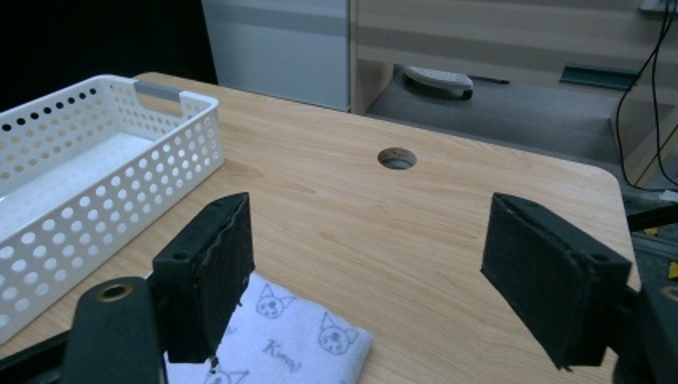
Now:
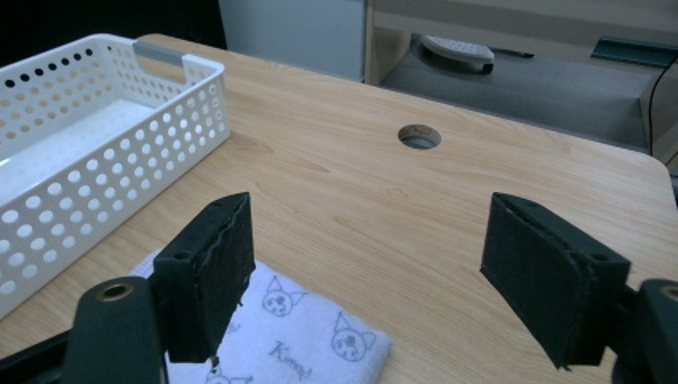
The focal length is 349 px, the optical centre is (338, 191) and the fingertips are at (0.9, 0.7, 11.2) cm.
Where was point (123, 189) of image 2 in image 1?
[127, 213]
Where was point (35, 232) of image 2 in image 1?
[49, 253]
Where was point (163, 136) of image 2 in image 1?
[163, 164]
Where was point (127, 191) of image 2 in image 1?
[130, 214]
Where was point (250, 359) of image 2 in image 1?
[246, 355]
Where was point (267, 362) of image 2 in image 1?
[261, 358]
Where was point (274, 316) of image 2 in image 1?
[267, 318]
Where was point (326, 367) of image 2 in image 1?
[314, 360]
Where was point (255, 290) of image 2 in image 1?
[249, 296]
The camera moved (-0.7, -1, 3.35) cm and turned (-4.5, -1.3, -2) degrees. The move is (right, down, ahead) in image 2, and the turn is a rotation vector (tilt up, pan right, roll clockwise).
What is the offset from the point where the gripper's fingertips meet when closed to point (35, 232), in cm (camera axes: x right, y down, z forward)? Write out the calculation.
Match in image 1: (49, 253)
Lens distortion: small
With the camera's turn undone = (49, 253) rotated by (4.5, 1.3, 2) degrees = (63, 215)
Parallax in x = 63 − 35 = 28 px
Pixels from centre = 63 − 338 = -275 px
Depth = (focal length × move right − pixels from centre × move ahead) / parallax = (349 × (-0.7) − (-275) × 3.35) / 28 = (-244.3 − (-921.25)) / 28 = 676.95 / 28 = 24.2 cm
Right of the camera ≈ -21.2 cm
Down from the camera ≈ 2.9 cm
From the fingertips = (right, down, depth) − fingertips = (-21.2, 2.9, 24.2) − (0.9, 0.7, 11.2) = (-22.1, 2.2, 13.0) cm
Between the fingers? no
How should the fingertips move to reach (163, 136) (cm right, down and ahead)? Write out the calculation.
Match in image 1: (163, 164)
Lens distortion: small, but the point shifts too little to triangulate reliably
Estimated depth ≈ 31.3 cm
Right of the camera = (x − centre x) × depth / focal length = (163 − 338) × 31.3 / 349 = -15.7 cm
Down from the camera = (y − centre y) × depth / focal length = (136 − 191) × 31.3 / 349 = -4.9 cm
From the fingertips = (right, down, depth) − fingertips = (-15.7, -4.9, 31.3) − (0.9, 0.7, 11.2) = (-16.6, -5.6, 20.1) cm
Between the fingers? no
